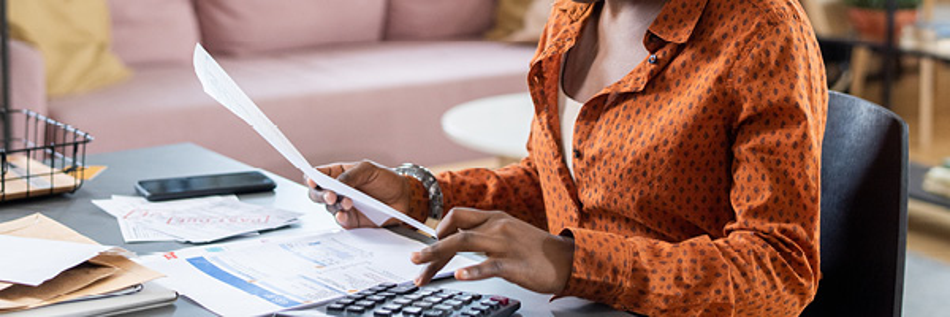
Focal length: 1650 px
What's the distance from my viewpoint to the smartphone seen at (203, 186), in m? 1.821 m from the camera.
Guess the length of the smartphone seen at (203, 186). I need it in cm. I'd guess 15.3 cm.
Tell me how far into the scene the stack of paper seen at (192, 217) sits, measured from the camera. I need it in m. About 1.708 m.
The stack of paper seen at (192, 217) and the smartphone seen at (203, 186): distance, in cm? I'd say 11.7 cm.
